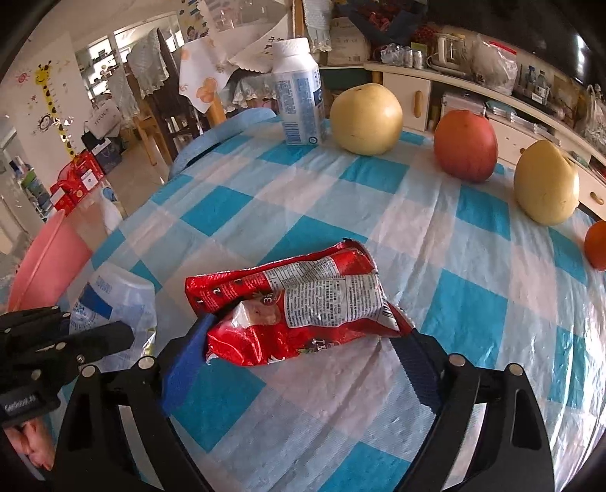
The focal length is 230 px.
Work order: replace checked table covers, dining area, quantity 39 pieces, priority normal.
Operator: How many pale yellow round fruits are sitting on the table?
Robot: There are two pale yellow round fruits on the table.
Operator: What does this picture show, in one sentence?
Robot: A black gripper reaches around a crumpled red wrapper on a table with a checked cloth, with fruit and a white bottle behind it in a cluttered room.
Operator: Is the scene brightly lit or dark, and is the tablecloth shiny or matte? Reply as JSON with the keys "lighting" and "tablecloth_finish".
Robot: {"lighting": "bright", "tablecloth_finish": "shiny"}
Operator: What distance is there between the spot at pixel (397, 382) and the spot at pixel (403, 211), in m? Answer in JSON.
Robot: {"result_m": 0.127}
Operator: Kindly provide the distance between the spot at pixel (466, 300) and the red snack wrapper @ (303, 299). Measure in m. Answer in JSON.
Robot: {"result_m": 0.102}
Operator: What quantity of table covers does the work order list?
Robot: The work order lists 39 pieces.
